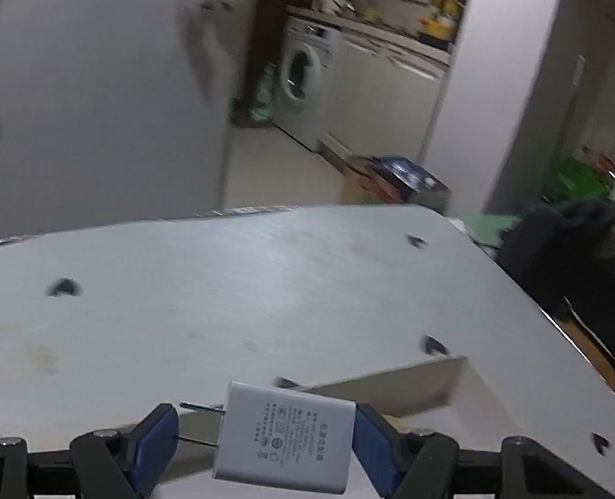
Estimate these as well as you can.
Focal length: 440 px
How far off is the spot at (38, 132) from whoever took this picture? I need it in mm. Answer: about 851 millimetres
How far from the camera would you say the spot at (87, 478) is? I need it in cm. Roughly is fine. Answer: about 7 centimetres
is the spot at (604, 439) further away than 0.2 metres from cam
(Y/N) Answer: Y
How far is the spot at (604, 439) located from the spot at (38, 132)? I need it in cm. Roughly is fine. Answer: about 114 centimetres
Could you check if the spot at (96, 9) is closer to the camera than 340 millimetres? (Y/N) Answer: N
